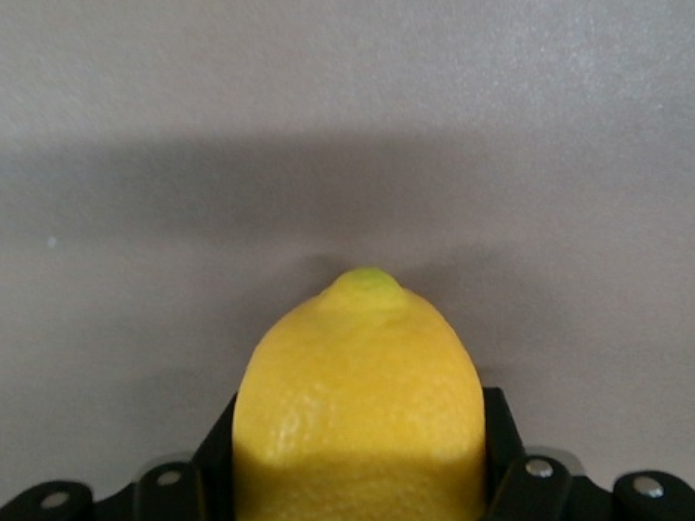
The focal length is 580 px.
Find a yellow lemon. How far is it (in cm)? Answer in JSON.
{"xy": [361, 407], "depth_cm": 11.2}
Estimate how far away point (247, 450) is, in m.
0.117
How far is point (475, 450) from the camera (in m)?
0.120
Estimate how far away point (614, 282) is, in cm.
16.3
